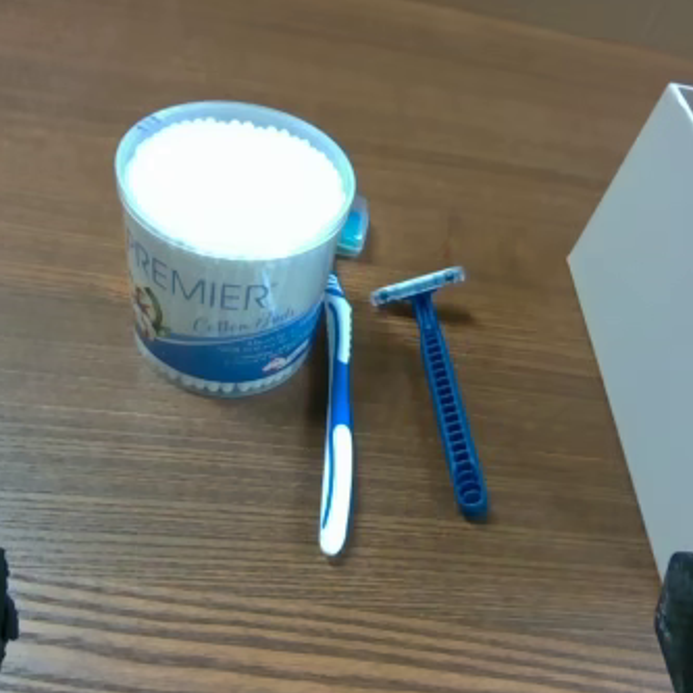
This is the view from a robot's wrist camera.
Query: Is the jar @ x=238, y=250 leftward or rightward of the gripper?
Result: left
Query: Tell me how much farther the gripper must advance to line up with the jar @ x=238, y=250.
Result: 12.8 cm
